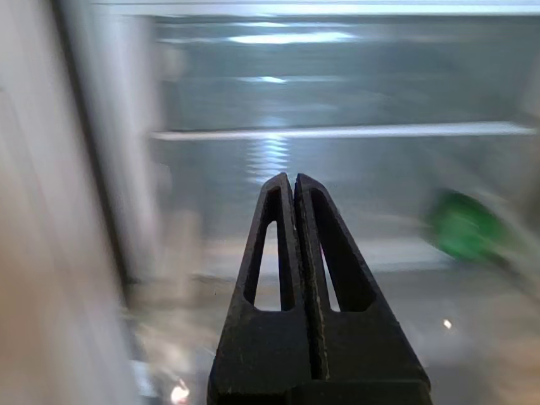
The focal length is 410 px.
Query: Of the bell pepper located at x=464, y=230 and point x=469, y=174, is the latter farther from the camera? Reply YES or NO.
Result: YES.
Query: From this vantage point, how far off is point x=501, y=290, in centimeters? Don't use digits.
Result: Fifty-three centimetres.
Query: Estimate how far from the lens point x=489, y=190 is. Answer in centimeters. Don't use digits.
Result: Fifty-eight centimetres.
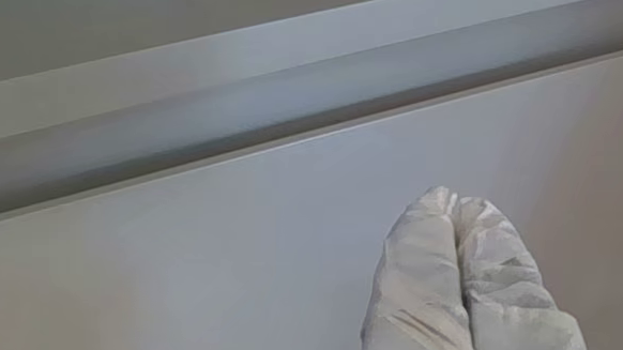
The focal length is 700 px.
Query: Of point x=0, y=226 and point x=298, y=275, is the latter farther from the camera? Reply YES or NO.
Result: YES.
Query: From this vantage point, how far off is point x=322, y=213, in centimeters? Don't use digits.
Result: Twenty-six centimetres.
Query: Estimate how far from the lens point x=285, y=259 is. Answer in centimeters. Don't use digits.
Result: Twenty-seven centimetres.
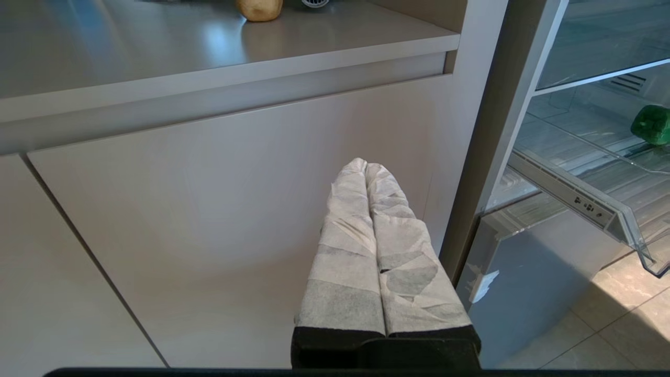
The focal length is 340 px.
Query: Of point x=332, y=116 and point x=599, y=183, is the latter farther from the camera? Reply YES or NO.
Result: YES.
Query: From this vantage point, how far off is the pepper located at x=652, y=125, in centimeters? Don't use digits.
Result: Seventy centimetres.
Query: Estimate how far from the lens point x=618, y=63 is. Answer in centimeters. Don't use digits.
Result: Fifty-six centimetres.
